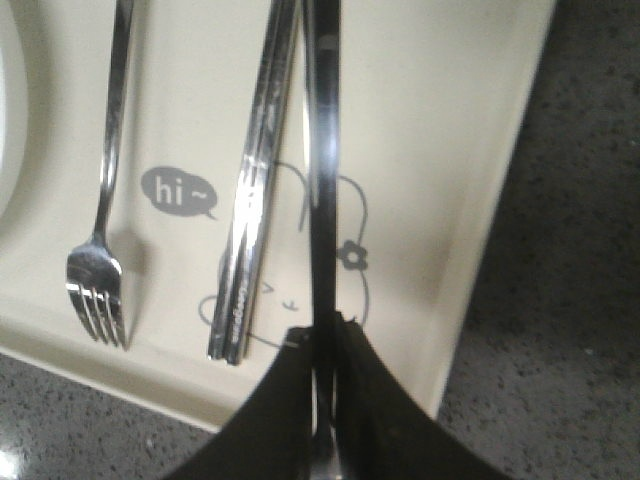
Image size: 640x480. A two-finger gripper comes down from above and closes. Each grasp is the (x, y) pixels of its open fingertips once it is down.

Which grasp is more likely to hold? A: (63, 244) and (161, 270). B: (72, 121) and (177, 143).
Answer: A

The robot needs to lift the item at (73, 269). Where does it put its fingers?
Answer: [[61, 253], [161, 278]]

